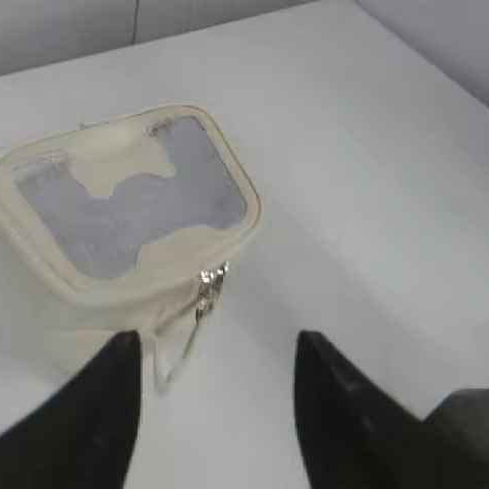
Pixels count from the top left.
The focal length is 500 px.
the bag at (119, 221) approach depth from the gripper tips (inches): 8.2
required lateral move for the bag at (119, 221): left
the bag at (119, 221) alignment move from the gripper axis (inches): 2.4 to the left, then 1.5 down
